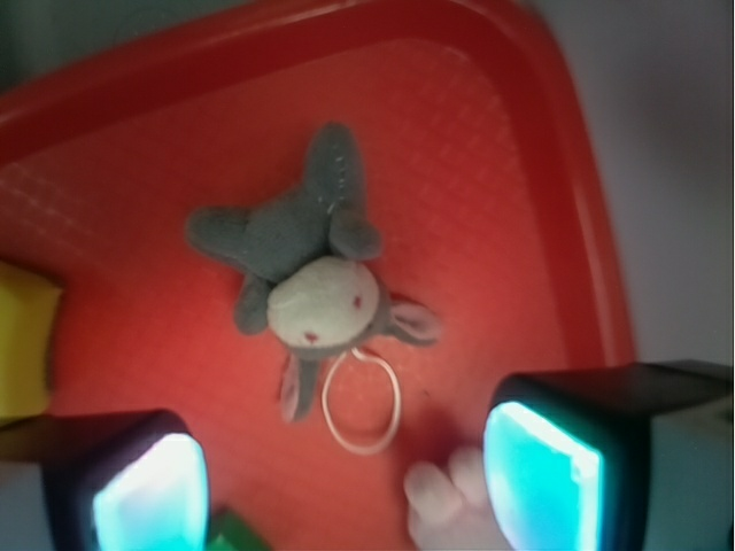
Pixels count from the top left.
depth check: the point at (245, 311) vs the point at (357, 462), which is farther The point at (357, 462)
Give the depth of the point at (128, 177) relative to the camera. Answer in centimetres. 12.0 centimetres
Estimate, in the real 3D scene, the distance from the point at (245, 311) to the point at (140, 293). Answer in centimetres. 4.5 centimetres
